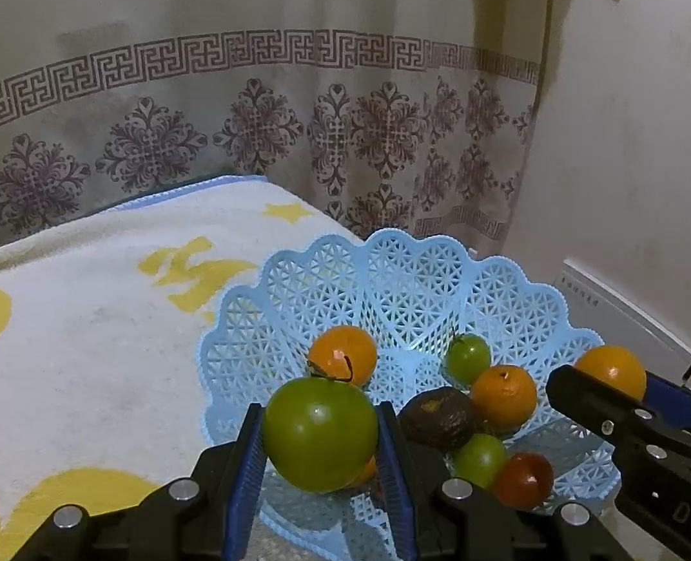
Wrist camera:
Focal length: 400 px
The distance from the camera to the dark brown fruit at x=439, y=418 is 0.18 metres.
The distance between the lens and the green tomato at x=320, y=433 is 0.10 metres.
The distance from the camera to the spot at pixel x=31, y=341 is 0.23 metres.
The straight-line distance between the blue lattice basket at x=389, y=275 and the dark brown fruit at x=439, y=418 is 0.11 metres.
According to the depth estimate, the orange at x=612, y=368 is 0.13 metres from the camera.
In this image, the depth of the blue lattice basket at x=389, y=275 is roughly 0.27 metres.
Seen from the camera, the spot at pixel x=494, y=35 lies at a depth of 0.69 metres.
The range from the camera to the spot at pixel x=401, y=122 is 0.54 metres.
